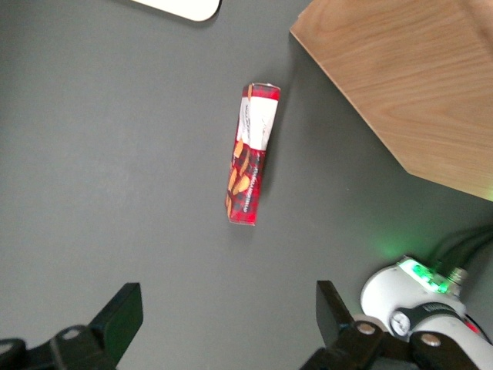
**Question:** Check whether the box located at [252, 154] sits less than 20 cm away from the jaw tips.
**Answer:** no

